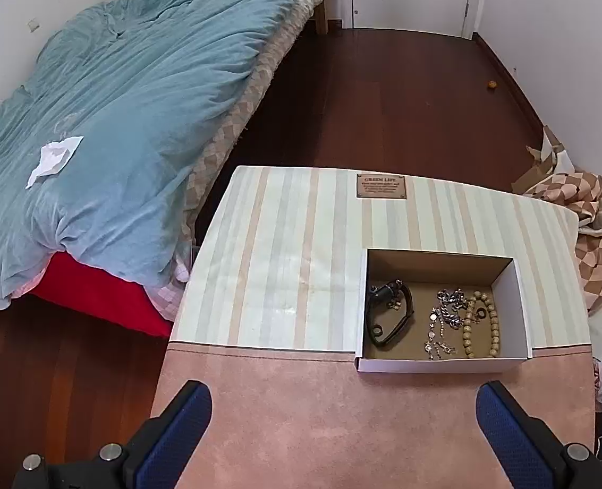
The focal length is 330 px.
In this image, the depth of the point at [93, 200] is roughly 38.3 centimeters.
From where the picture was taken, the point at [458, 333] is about 34.2 centimeters away.
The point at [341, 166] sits 114.3 centimeters from the camera.
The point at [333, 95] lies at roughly 142.6 centimeters from the camera.
